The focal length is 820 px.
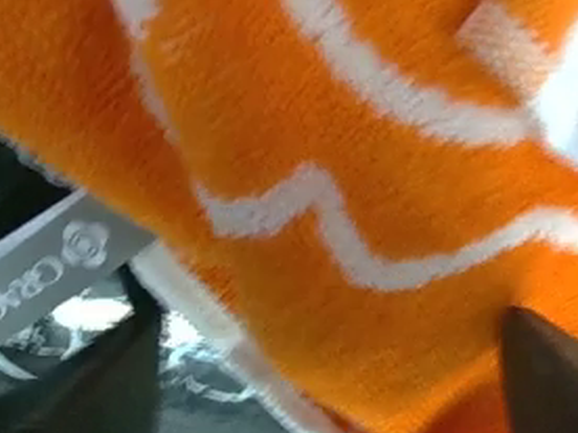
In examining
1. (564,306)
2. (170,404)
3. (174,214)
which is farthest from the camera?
(170,404)

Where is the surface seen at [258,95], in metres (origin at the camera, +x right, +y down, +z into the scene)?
(-0.004, -0.016, 0.107)

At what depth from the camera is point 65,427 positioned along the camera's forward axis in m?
0.098

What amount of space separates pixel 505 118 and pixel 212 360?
0.253 ft

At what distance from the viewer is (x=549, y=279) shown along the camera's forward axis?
0.139m

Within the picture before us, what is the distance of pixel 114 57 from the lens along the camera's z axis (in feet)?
0.344

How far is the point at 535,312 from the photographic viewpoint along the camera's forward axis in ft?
0.462

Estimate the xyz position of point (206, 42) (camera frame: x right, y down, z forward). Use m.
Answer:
(-0.010, -0.021, 0.102)

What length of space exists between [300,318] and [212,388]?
0.153 feet

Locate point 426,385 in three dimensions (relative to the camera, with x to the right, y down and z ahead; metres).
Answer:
(0.024, 0.029, 0.141)

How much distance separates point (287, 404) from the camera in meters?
0.144

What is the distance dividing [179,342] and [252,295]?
40 millimetres

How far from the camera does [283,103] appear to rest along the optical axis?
0.108 m

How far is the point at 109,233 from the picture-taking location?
132mm

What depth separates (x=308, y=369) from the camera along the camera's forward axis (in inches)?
5.20

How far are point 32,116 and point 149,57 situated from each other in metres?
0.017

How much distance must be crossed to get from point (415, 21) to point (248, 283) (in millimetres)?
44

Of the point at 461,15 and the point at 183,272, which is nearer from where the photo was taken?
the point at 461,15

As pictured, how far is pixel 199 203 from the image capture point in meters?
0.116

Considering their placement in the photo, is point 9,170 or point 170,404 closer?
point 9,170

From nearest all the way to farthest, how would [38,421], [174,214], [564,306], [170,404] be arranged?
1. [38,421]
2. [174,214]
3. [564,306]
4. [170,404]

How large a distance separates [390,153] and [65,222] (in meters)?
0.053

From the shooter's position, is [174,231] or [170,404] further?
[170,404]
